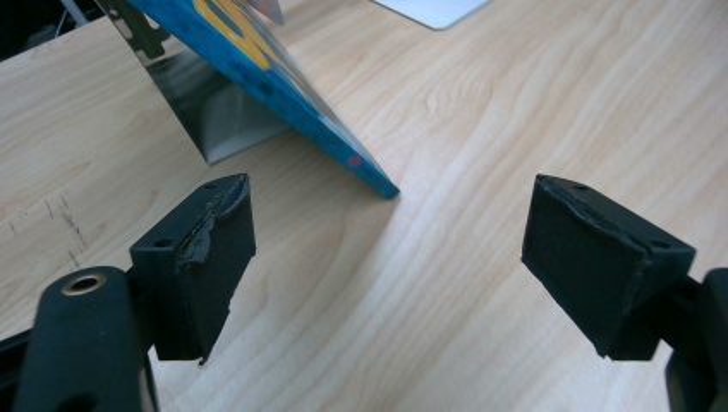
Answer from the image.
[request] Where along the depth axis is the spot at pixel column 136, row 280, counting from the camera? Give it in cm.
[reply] 7.1 centimeters
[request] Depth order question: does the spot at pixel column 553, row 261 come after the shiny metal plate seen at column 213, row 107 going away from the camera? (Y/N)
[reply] N
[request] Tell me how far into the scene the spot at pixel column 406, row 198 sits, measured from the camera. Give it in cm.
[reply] 20.6 centimeters
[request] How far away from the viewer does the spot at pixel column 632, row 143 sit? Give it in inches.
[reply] 8.5 inches
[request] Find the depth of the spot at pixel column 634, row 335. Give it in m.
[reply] 0.075 meters
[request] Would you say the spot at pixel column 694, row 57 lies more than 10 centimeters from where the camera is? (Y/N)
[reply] Y
